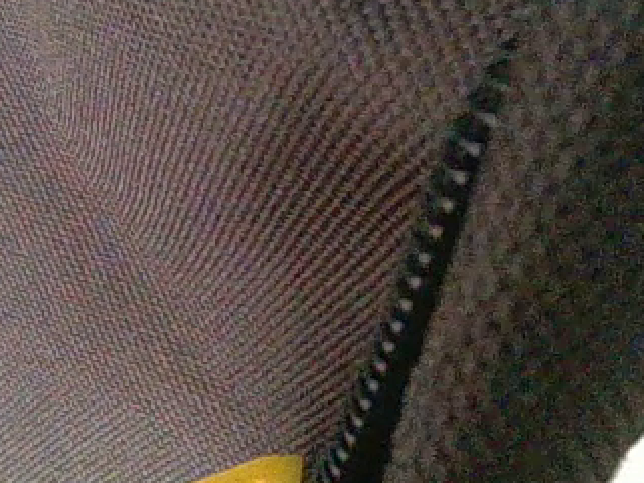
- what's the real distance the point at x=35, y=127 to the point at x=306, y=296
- roughly 0.048 m
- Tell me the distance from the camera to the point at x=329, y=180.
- roughly 0.097 m
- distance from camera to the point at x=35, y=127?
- roughly 0.114 m
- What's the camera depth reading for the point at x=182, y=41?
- roughly 0.099 m
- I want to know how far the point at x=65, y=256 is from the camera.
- roughly 0.119 m
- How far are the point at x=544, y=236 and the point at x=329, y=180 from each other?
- roughly 0.046 m
